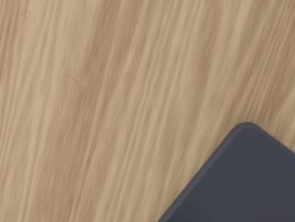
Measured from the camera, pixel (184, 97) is 9.0 inches away.
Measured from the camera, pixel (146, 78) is 8.8 inches away.
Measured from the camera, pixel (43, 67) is 8.7 inches away.
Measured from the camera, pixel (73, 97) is 8.8 inches away.
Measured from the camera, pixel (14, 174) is 9.1 inches away.
